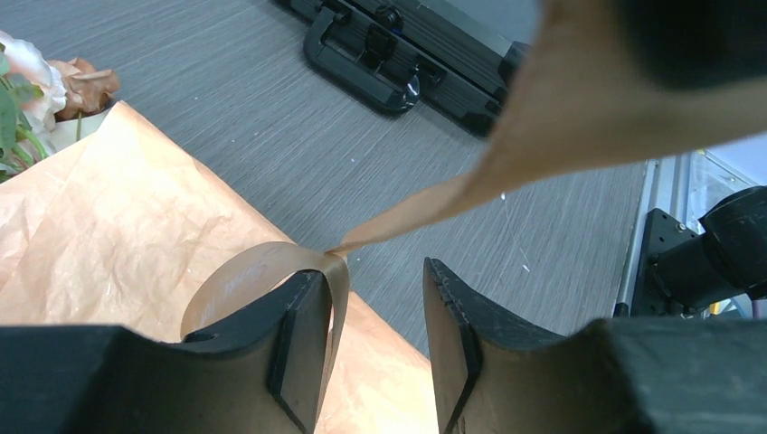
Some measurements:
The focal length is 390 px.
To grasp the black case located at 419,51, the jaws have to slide right.
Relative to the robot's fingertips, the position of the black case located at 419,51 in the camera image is higher.
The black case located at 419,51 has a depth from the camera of 402mm.
